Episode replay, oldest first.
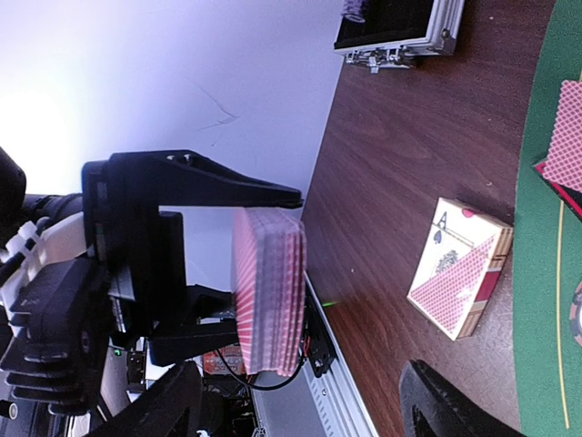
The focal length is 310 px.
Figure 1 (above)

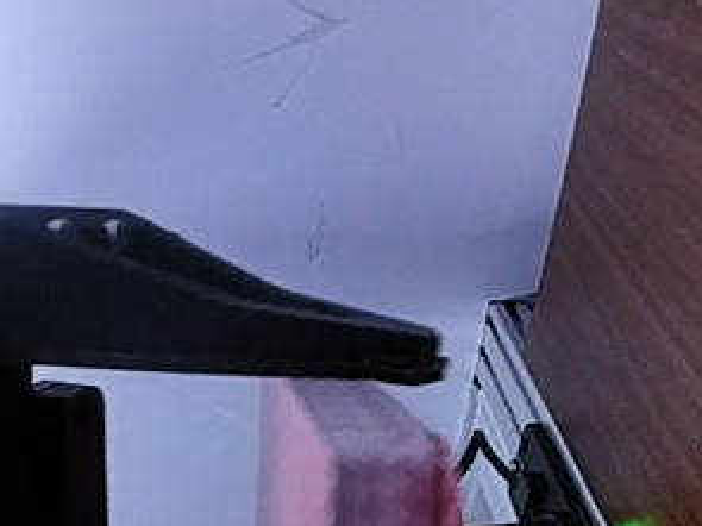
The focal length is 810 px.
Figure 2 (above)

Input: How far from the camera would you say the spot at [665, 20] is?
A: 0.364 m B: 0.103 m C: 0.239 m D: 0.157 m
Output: A: 0.364 m
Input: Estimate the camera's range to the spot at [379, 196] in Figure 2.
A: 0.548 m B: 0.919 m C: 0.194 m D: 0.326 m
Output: A: 0.548 m
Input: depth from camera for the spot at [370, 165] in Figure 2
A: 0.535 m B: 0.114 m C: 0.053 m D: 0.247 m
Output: A: 0.535 m
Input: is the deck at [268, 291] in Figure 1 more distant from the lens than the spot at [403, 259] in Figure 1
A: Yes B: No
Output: B: No
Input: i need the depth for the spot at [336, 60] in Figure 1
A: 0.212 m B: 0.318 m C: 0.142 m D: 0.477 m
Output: D: 0.477 m
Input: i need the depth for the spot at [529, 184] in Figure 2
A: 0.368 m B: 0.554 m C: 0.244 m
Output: B: 0.554 m
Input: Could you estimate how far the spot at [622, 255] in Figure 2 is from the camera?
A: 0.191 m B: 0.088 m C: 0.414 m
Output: C: 0.414 m
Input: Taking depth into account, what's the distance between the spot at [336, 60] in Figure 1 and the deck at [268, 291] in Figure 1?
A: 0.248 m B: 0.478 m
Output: B: 0.478 m
